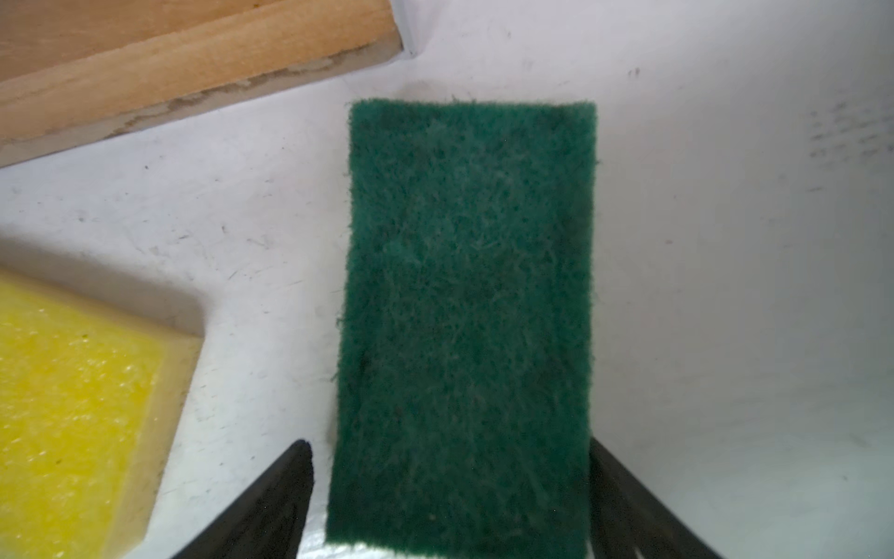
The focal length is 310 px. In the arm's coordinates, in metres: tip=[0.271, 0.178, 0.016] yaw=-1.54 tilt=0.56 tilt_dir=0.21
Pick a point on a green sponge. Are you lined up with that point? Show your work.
Green sponge: pixel (461, 470)
Where the gripper would land: (442, 454)
Error right in the image ≈ 0.006 m
Error up in the image ≈ 0.001 m
Image right, in the arm's axes = (cos(yaw), sin(yaw)) = (cos(-1.54), sin(-1.54)) = (0.031, -1.000)
Image up, in the arm's axes = (-sin(yaw), cos(yaw)) = (1.000, 0.031)
Move = error right · image right + error up · image up = 0.006 · (0.031, -1.000) + 0.001 · (1.000, 0.031) = (0.001, -0.006) m
Goal = tip + move = (0.271, 0.178) + (0.001, -0.006) = (0.272, 0.172) m
Length of the move = √(0.001² + (-0.006)²) = 0.006 m
Lined up (within 0.02 m)? 0.006 < 0.02, so yes
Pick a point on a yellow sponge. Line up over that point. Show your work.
Yellow sponge: pixel (94, 367)
Where the gripper would land: (442, 454)
Error right in the image ≈ -0.104 m
Error up in the image ≈ 0.024 m
Image right, in the arm's axes = (cos(yaw), sin(yaw)) = (cos(-1.54), sin(-1.54)) = (0.031, -1.000)
Image up, in the arm's axes = (-sin(yaw), cos(yaw)) = (1.000, 0.031)
Move = error right · image right + error up · image up = -0.104 · (0.031, -1.000) + 0.024 · (1.000, 0.031) = (0.021, 0.105) m
Goal = tip + move = (0.271, 0.178) + (0.021, 0.105) = (0.292, 0.283) m
Length of the move = √(0.021² + 0.105²) = 0.107 m
Already lined up (within 0.02 m)? 0.107 ≥ 0.02, so no
